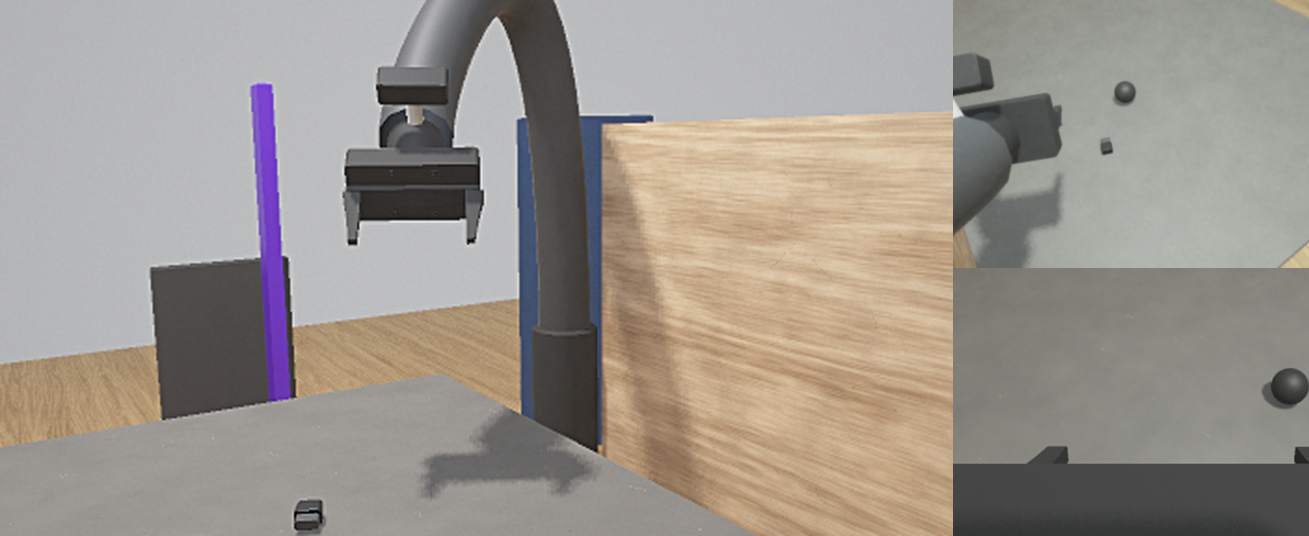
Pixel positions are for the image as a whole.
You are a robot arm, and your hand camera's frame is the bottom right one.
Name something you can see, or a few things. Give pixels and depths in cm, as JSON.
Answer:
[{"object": "ball", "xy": [1290, 386], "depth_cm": 33.7}]

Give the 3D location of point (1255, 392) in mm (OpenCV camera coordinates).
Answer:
(150, -11, 383)

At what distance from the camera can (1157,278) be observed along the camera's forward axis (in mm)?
552

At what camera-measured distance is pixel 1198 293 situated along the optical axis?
0.52 metres

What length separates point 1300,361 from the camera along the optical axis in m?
0.41

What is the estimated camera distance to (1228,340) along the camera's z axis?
0.45 metres

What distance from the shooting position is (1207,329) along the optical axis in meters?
0.46

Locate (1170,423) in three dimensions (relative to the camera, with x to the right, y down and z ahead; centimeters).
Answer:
(4.4, 2.4, 37.0)

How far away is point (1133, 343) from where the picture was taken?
0.46m

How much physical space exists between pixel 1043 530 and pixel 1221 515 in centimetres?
2.3

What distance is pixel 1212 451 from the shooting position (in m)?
0.34

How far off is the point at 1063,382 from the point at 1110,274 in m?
0.24

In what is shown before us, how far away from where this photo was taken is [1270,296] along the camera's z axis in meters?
0.50
